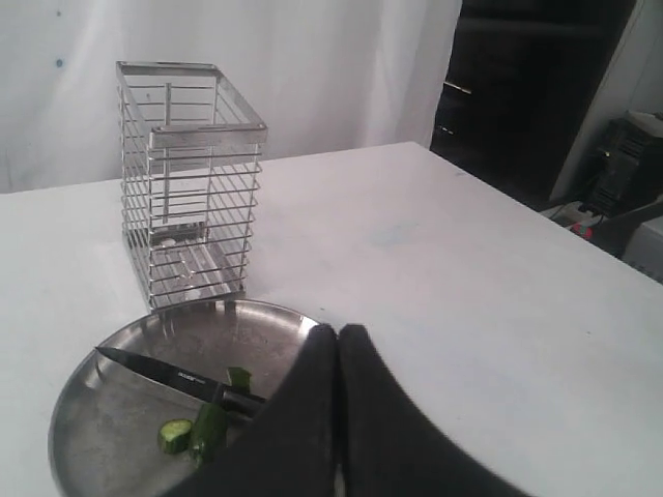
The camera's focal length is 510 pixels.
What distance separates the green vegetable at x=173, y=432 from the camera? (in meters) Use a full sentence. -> The green vegetable at x=173, y=432 sits 0.395 meters from the camera.
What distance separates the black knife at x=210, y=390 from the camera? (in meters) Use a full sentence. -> The black knife at x=210, y=390 sits 0.429 meters from the camera.
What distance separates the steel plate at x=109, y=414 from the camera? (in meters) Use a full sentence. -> The steel plate at x=109, y=414 sits 0.410 meters from the camera.
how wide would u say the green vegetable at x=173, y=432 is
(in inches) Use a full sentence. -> The breadth of the green vegetable at x=173, y=432 is about 0.9 inches.
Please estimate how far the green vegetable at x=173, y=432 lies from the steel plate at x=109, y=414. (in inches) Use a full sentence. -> Measured point to point, the green vegetable at x=173, y=432 and the steel plate at x=109, y=414 are 2.3 inches apart.
